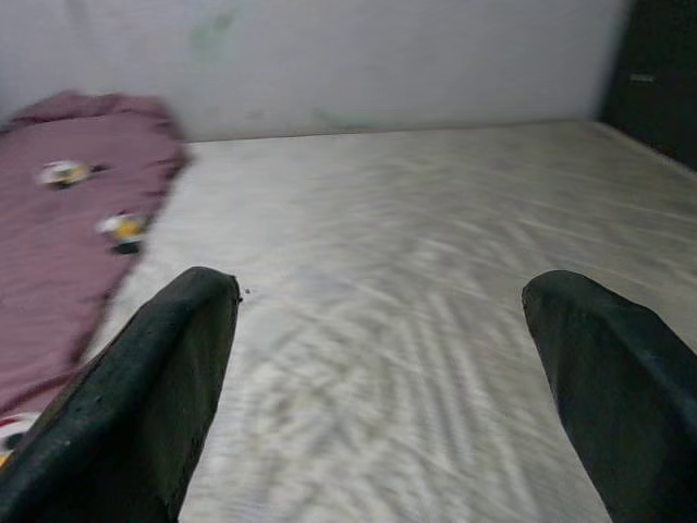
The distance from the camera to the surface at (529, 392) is 535 mm.
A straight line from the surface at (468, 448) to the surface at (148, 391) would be 482 mm long.
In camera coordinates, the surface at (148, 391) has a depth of 62 mm.
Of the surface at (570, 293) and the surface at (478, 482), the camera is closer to the surface at (570, 293).
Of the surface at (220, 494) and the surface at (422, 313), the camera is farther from the surface at (422, 313).
